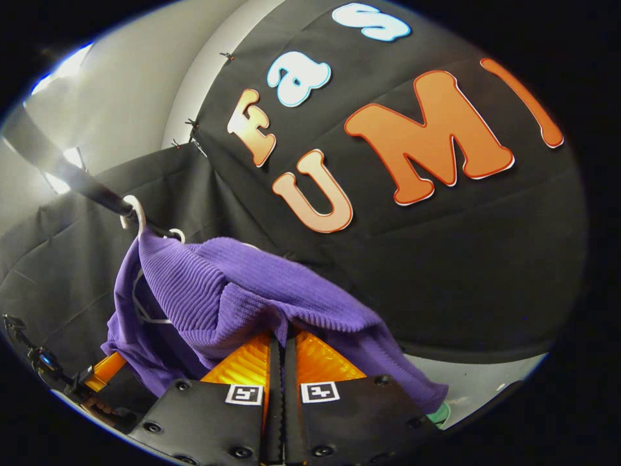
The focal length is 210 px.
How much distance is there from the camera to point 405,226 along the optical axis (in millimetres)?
584

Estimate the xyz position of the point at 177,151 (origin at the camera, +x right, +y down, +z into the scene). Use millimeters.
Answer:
(-712, -530, 894)

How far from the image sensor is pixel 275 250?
1.06 m

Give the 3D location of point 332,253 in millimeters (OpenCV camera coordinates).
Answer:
(94, 98, 878)

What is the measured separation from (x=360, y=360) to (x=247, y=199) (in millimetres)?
992

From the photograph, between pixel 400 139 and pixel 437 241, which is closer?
pixel 400 139

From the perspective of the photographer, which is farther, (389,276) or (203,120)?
(203,120)

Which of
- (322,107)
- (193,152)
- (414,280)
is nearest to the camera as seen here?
(322,107)

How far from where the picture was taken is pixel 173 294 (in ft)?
0.40

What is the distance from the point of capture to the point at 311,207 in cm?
77.3

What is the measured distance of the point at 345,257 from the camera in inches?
33.38

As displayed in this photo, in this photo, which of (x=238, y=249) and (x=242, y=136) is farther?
(x=242, y=136)

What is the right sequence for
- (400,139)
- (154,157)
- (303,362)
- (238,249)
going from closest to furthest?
(303,362) → (238,249) → (400,139) → (154,157)

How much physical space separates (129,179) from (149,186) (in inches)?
4.75

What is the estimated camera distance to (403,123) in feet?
1.35

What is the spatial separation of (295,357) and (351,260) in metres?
0.76

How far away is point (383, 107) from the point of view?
1.370 ft

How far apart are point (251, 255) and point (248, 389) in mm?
106

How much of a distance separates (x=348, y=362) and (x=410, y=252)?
618mm

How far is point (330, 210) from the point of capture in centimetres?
72.8

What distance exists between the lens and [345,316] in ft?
0.42

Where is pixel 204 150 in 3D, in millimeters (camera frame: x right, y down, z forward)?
(-580, -544, 984)

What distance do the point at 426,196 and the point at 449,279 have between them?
0.34 meters
